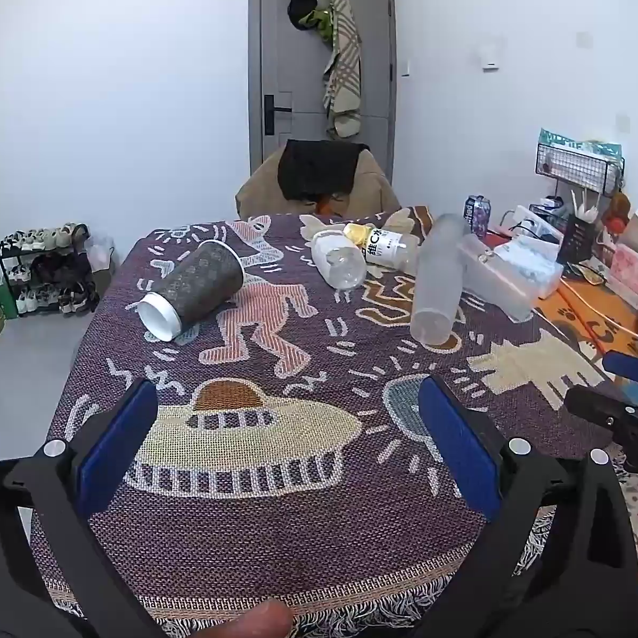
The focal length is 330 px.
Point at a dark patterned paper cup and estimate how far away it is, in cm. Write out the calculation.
Position in the image: (194, 290)
Opposite edges: (172, 270), (211, 313)
Span in the image = √((211 − 172)² + (313 − 270)²) = 58 px
Real span ≈ 7.3 cm
Depth = focal length × real span ÷ span in the image = 330 × 7.3 ÷ 58 = 41.5 cm
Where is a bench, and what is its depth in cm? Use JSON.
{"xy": [340, 506], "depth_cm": 20.6}
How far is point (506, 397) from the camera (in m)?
0.285
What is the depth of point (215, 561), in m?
0.164
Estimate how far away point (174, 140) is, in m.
1.619
